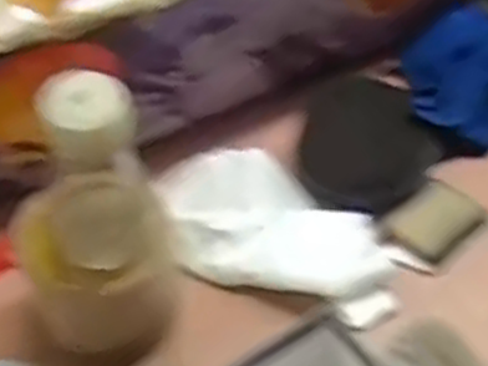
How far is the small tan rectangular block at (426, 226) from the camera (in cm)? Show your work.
Opposite edges: (393, 263), (465, 192)
Real size ≈ 6.5 cm
Apparent size = sqrt((465 - 393)^2 + (263 - 192)^2) = 101 px
Focal length ≈ 960 px
Depth = focal length * real size / apparent size = 960 * 6.5 / 101 = 61.8 cm
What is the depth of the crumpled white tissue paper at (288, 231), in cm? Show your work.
Opposite edges: (156, 190), (398, 268)
Real size ≈ 16.2 cm
Apparent size = sqrt((398 - 156)^2 + (268 - 190)^2) = 254 px
Depth = focal length * real size / apparent size = 960 * 16.2 / 254 = 61.2 cm
